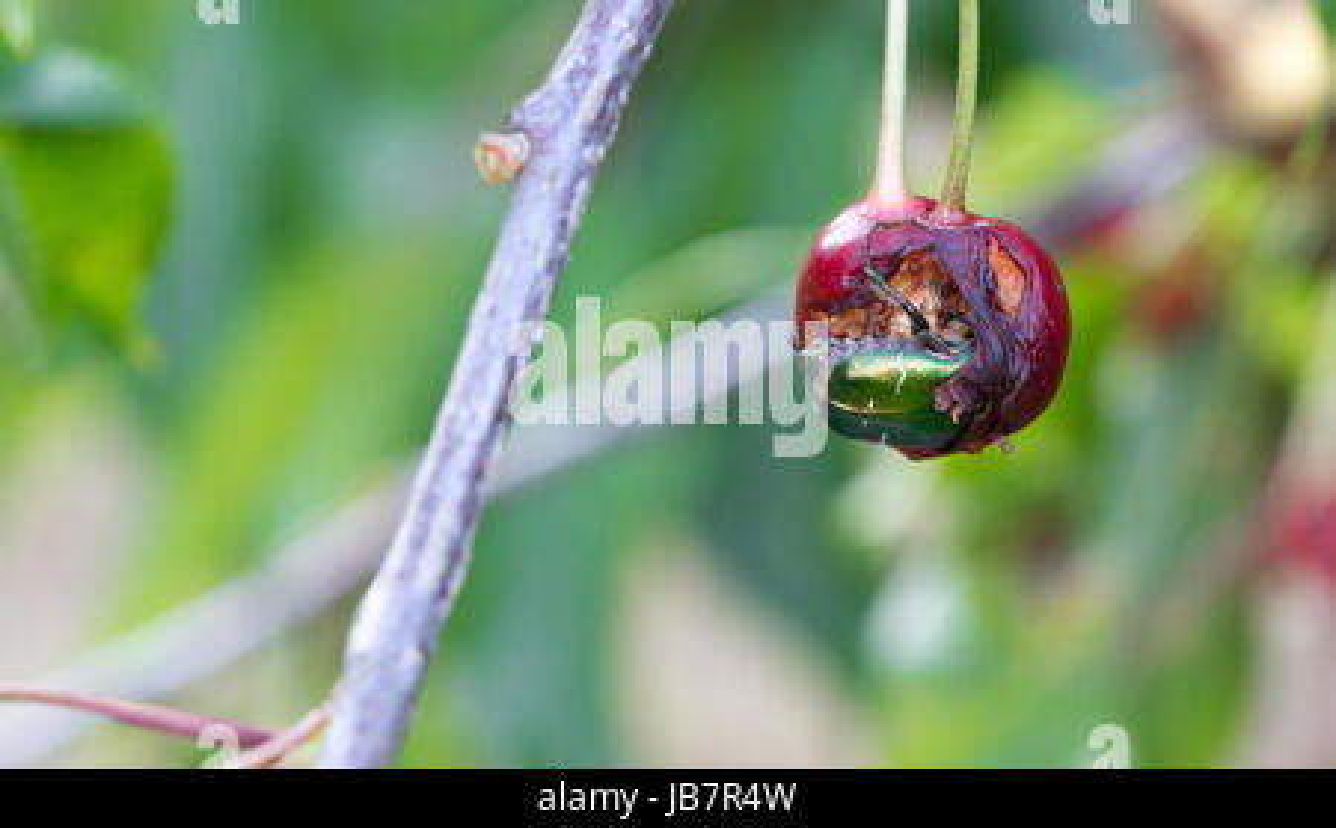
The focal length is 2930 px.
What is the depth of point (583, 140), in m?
0.221
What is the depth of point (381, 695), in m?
0.201
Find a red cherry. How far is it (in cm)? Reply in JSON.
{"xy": [942, 313], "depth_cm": 23.3}
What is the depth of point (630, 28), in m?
0.217
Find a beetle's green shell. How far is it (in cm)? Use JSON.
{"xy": [895, 399], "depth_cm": 22.8}
